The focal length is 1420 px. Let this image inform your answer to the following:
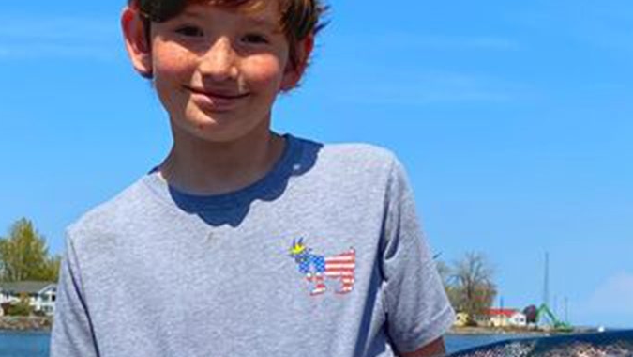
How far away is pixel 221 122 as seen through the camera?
3.01 meters

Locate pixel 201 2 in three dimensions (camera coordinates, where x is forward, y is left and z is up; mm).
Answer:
(2968, 242, 369)

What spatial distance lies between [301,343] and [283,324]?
5 cm

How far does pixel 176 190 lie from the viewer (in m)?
3.15

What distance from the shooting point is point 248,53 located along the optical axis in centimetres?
298

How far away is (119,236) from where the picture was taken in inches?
124

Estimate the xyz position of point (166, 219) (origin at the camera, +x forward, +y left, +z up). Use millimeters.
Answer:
(3125, 332, -90)

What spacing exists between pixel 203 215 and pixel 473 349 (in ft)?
2.43

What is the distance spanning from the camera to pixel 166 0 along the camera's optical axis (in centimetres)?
301

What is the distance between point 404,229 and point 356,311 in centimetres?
22

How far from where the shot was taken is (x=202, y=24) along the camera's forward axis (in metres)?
2.99

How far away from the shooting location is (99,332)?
3.11m

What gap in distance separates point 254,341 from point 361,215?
0.35 meters

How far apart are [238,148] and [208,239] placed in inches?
8.4

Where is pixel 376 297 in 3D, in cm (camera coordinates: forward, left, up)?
(305, -13, -25)

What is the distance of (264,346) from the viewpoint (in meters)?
2.99

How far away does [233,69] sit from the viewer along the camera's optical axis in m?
2.96

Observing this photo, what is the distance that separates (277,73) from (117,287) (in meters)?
0.59
